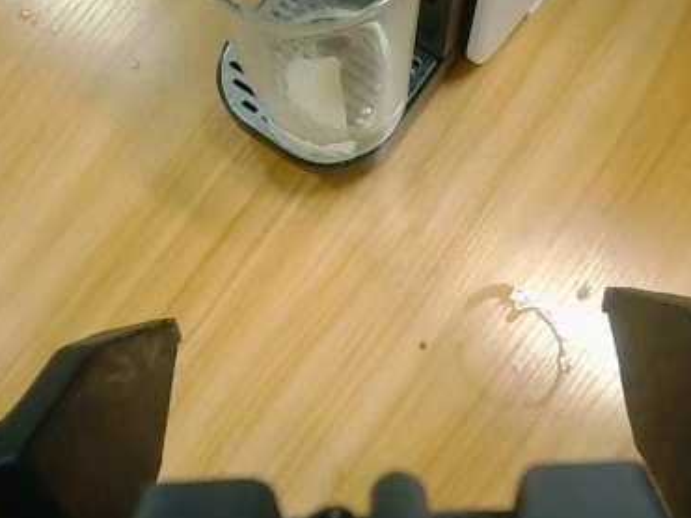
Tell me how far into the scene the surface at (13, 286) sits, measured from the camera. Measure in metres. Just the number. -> 0.271
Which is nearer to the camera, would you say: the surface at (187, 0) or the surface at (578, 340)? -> surface at (578, 340)
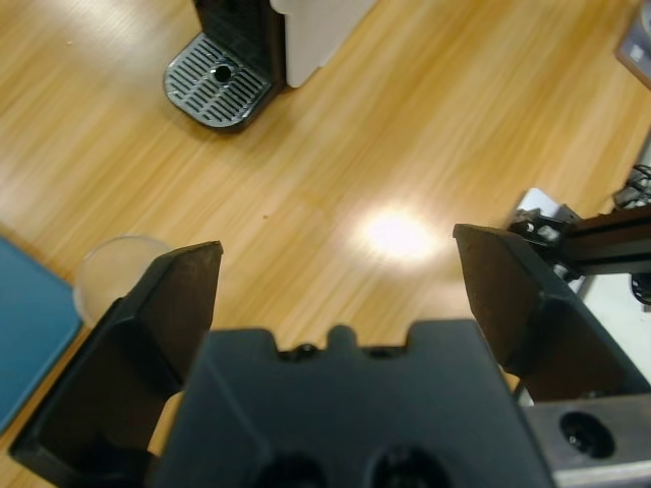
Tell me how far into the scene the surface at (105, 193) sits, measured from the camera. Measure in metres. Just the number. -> 0.284
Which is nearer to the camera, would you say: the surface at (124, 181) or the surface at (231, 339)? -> surface at (231, 339)
